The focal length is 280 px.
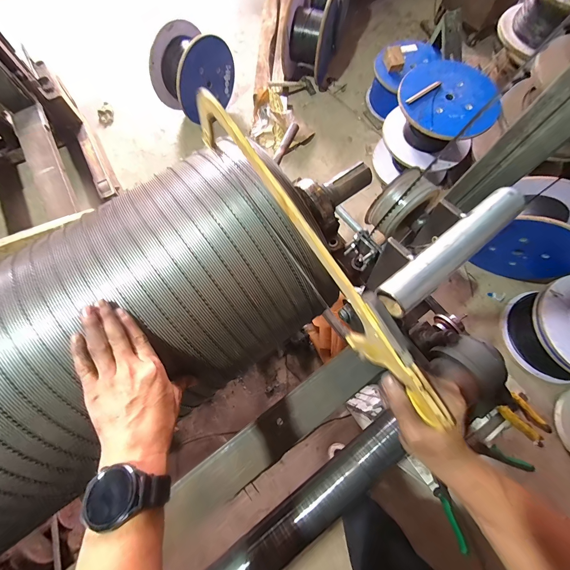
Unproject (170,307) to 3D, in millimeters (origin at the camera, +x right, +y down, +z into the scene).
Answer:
(-257, 51, 620)

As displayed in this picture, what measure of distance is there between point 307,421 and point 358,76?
2.00m

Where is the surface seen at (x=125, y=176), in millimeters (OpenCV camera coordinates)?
(-889, -606, 1543)

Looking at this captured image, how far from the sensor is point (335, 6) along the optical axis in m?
1.49

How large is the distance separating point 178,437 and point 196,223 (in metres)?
0.93

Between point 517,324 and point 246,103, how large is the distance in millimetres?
1858

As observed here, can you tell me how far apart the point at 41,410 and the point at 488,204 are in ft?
1.76

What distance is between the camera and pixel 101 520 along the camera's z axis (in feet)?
0.72

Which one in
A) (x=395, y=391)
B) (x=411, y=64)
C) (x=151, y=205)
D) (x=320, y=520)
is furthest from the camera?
(x=411, y=64)

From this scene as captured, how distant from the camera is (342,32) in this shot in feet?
6.02

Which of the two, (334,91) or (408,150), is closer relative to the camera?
(408,150)

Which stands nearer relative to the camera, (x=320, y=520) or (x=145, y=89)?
(x=320, y=520)

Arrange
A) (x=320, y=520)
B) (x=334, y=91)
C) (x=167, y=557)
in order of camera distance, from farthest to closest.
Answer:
(x=334, y=91) → (x=167, y=557) → (x=320, y=520)

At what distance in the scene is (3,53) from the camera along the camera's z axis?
114.7 cm

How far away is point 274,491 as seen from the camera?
42.86 inches

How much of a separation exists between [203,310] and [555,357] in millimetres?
1300

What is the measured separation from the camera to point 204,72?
4.737 ft

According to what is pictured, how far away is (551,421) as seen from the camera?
1170mm

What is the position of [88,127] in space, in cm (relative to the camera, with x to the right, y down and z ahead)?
(-114.9, -91.9, 161.5)

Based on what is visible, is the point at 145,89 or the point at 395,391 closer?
the point at 395,391

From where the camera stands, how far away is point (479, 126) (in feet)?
3.87

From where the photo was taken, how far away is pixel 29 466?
33.9 centimetres

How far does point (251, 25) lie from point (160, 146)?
1120 millimetres
